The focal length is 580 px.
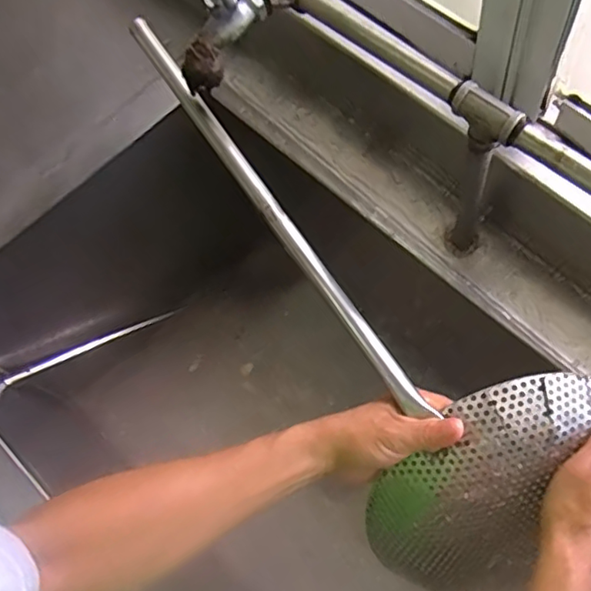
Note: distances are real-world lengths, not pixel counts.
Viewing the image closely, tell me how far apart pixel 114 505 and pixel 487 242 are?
46.4cm

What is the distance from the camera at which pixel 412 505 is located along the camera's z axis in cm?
46.7

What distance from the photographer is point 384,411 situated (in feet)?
1.519

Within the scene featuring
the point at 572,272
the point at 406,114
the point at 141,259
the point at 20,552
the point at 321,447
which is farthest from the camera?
the point at 141,259

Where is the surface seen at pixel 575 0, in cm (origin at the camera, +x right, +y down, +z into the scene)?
(26.9, -28.2, 55.4)

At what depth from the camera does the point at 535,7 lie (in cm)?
58.3

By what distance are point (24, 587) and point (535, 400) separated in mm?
370

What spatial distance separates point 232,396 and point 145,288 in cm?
25.2

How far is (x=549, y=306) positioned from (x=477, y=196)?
14.9 cm

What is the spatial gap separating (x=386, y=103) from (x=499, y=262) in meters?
0.240

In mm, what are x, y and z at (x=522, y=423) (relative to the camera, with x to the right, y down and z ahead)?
(179, 101, 434)

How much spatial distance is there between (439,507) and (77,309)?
663 millimetres

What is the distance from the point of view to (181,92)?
0.584 metres

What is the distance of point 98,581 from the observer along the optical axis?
1.350 ft

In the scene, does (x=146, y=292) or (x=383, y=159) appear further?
(x=146, y=292)

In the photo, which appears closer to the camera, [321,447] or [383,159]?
[321,447]

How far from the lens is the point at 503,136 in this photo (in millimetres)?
477

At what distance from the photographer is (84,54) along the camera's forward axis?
807mm

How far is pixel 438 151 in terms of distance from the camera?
2.248 feet

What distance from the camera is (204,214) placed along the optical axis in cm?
93.2

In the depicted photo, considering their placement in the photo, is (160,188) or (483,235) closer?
(483,235)

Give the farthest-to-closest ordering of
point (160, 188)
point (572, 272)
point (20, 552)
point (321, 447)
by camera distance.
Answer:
point (160, 188)
point (572, 272)
point (321, 447)
point (20, 552)

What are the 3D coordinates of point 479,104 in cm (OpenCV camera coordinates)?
(15.4, -15.8, 48.3)
